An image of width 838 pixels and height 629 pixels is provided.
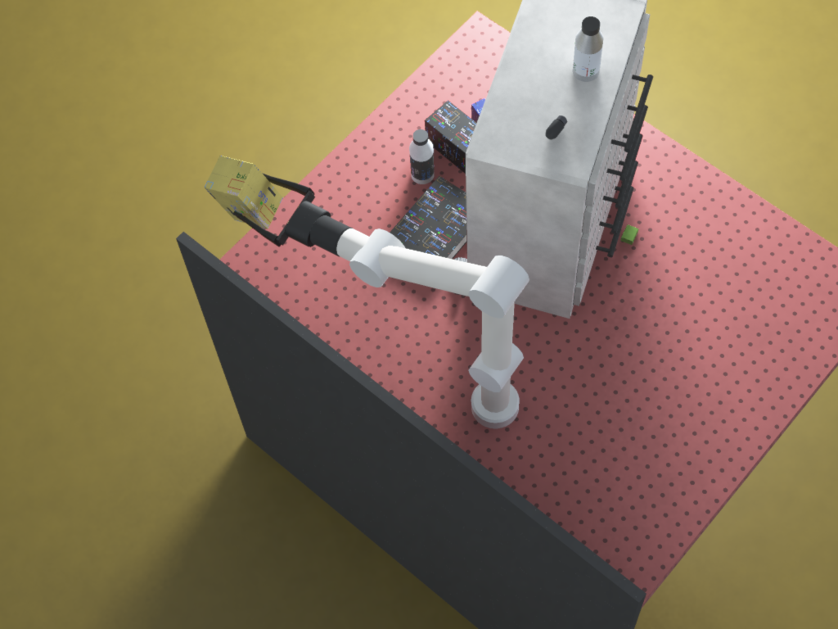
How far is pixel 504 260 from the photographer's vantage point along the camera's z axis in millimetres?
2340

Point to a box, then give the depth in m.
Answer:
[243,191], 2.606 m

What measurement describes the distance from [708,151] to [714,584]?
3.872 ft

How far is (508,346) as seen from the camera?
2.505 meters

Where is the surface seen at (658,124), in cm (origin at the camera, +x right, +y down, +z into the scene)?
(64.1, -51.0, 400.5)

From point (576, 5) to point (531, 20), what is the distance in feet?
0.281

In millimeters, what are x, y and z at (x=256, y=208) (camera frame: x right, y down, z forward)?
(-289, -188, 2656)

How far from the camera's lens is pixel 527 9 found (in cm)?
261.1

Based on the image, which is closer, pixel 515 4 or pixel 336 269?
pixel 336 269

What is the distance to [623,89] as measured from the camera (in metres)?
2.547

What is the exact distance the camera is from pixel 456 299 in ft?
9.464

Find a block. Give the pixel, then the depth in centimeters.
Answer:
(629, 234), 292.0 centimeters

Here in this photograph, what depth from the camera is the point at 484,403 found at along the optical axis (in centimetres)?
272.5

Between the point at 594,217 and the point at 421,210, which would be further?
the point at 421,210

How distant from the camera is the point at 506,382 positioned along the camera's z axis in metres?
2.640

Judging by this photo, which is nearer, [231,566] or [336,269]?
[336,269]

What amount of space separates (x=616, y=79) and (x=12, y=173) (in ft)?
6.713

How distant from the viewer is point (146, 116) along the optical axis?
4.074 meters

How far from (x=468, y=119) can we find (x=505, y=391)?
0.614 m
